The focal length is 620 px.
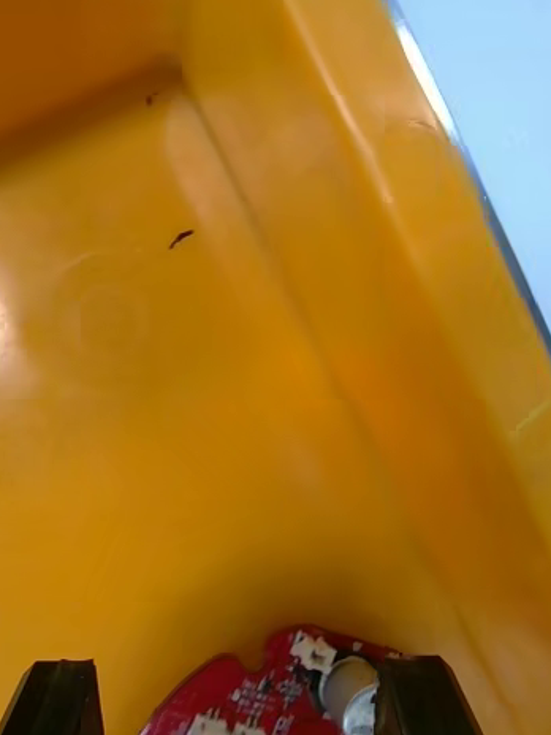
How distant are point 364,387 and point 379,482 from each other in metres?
0.032

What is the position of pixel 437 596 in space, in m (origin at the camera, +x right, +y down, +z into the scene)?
(0.046, 0.065, 0.176)

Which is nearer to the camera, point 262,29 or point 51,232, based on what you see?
point 262,29

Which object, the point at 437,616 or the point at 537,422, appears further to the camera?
the point at 437,616

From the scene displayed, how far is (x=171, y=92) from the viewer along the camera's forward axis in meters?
0.165

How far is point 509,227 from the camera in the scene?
0.182 metres

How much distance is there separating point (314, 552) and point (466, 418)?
7.0 centimetres

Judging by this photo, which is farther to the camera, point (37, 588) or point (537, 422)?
point (37, 588)

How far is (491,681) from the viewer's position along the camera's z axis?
6.99 inches

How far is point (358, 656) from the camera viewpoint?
0.158m

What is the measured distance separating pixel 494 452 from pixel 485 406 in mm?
10

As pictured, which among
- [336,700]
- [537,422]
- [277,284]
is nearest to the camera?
[537,422]

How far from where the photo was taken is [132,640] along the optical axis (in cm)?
15.9

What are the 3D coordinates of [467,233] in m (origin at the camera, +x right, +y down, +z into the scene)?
(0.033, -0.023, 0.109)

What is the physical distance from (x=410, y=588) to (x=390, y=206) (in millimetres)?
114

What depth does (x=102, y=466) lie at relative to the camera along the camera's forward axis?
159 mm

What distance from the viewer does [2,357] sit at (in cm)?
15.4

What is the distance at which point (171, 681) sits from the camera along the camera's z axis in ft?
0.527

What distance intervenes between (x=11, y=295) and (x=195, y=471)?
65mm

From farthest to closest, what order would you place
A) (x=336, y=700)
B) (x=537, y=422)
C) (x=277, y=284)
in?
(x=277, y=284)
(x=336, y=700)
(x=537, y=422)

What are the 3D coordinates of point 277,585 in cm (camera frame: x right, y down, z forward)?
(0.1, 5.9, 16.7)

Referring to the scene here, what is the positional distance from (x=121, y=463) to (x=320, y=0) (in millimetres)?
113

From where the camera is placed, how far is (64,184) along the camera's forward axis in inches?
6.25
